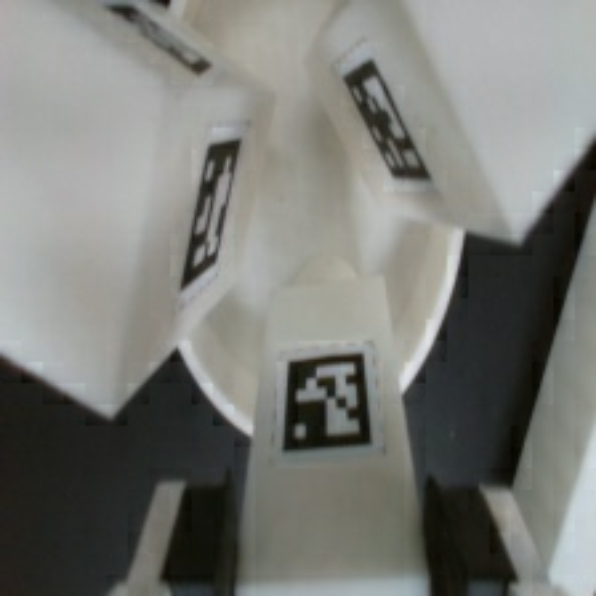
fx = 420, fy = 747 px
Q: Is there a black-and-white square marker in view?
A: Yes, there are several black-and-white markers on the white parts.
Q: Pixel (294, 142) vs pixel (89, 323): is the first one nearer the camera? Return a boolean.
A: False
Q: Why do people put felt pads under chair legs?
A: Felt pads help keep the legs from scratching the floor.
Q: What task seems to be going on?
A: Assembling white parts
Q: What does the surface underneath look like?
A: It is a dark, nearly black surface.
